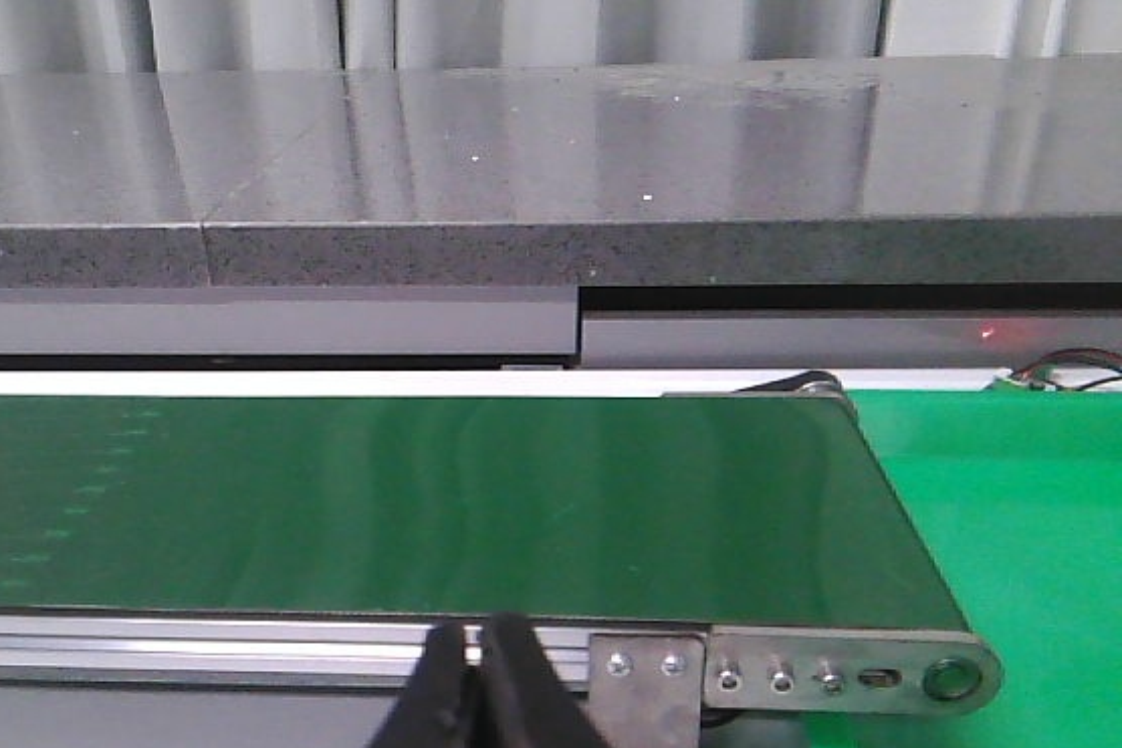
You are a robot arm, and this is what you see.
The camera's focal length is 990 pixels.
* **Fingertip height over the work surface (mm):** 175
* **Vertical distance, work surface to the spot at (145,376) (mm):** 0
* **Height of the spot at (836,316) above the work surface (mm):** 29
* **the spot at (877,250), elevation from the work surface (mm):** 76
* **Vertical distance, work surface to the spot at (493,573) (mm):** 68
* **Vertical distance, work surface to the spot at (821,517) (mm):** 68
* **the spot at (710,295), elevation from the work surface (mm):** 38
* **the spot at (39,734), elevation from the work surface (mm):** 0
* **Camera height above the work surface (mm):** 258
